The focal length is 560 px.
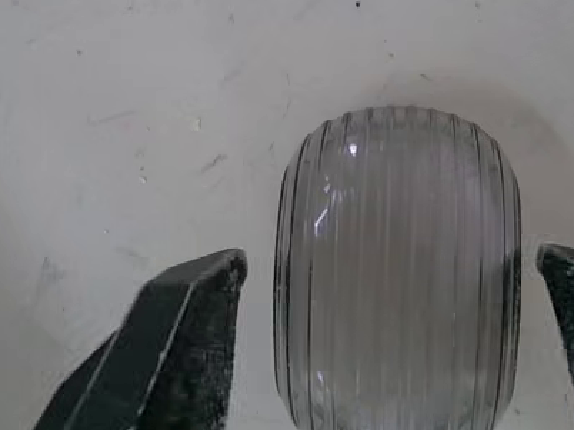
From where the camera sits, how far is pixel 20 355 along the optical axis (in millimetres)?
128

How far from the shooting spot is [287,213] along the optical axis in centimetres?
9.8

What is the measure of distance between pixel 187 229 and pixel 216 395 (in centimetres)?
4.8

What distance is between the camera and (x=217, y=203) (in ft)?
0.40

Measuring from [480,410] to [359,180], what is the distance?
0.04m

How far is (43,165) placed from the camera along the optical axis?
5.08 inches

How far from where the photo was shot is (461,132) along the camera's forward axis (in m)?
0.10

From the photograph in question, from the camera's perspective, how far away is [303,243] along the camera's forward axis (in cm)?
9.4

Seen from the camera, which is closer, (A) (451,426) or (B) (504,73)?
(A) (451,426)

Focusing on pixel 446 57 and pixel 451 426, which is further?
pixel 446 57

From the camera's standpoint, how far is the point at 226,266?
0.09m

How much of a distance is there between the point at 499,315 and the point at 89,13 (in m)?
0.11

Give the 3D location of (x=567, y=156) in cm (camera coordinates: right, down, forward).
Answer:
(5.6, -1.2, 10.7)

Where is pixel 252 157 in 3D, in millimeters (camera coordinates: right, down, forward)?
(-7, -12, 120)

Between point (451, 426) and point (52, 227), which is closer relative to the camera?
point (451, 426)

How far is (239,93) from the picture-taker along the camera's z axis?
122 mm

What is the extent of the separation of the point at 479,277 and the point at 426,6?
60 millimetres
